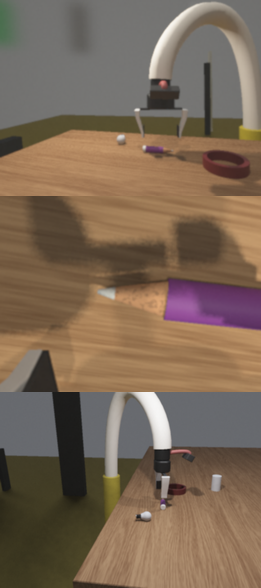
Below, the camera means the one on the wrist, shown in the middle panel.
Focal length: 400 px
Input: The marker at pixel 214,304: less than 80 mm from camera? (Y/N)
Output: N.
Input: Pixel 18,319 nearer to the lens than pixel 137,209? (Y/N)
Output: N.
Input: Going by depth from the camera, is pixel 94,198 the nearer one relative to pixel 141,330? (Y/N)
Output: Y.
